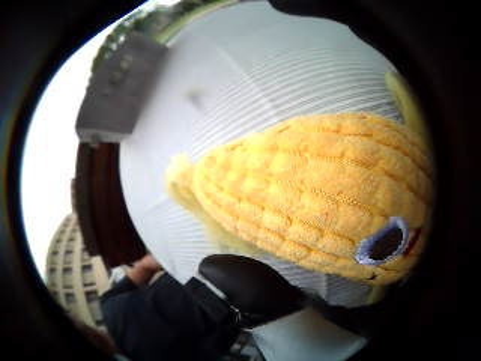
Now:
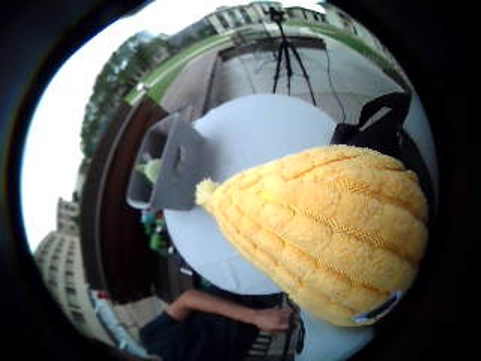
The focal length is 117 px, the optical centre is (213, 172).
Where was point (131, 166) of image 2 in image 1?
hidden
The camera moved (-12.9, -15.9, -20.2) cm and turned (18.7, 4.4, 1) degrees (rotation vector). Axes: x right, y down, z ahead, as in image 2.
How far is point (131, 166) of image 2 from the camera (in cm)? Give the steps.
Same point in image 1: hidden, so can't triangulate
Depth ≈ 105.9 cm
